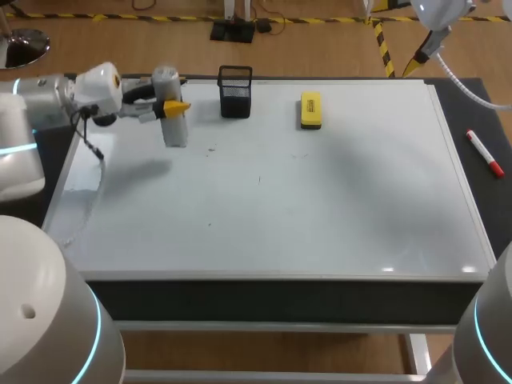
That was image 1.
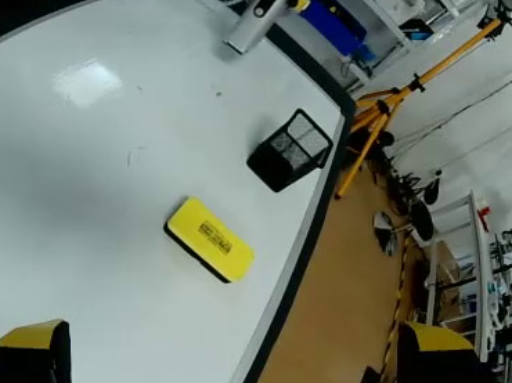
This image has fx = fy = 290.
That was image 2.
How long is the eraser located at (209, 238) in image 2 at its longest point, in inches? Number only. 4.4
